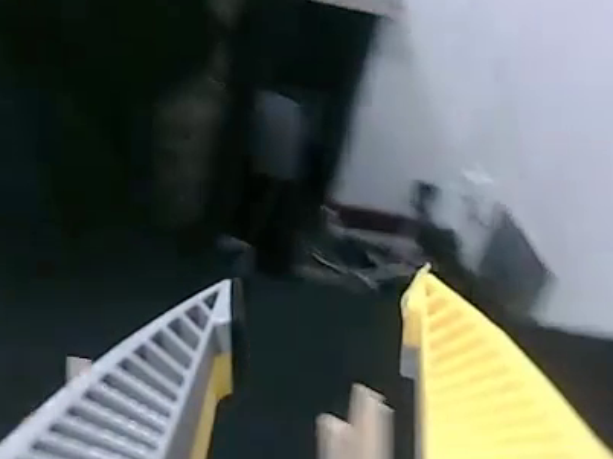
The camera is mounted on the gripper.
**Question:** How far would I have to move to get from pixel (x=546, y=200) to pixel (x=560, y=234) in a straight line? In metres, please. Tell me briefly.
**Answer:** Straight-line distance, pixel (x=546, y=200) to pixel (x=560, y=234): 0.09 metres.

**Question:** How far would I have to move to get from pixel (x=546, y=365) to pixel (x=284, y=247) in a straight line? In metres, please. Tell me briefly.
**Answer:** Straight-line distance, pixel (x=546, y=365) to pixel (x=284, y=247): 0.67 metres.

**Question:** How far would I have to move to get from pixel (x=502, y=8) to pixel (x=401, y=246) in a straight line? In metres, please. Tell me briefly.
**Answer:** Straight-line distance, pixel (x=502, y=8) to pixel (x=401, y=246): 0.66 metres.

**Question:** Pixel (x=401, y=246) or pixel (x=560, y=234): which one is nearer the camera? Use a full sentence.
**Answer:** When pixel (x=401, y=246) and pixel (x=560, y=234) are compared by distance to the camera, the closer is pixel (x=560, y=234).

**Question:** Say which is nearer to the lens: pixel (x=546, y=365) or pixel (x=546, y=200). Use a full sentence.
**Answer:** Of pixel (x=546, y=365) and pixel (x=546, y=200), the lower depth value goes to pixel (x=546, y=365).

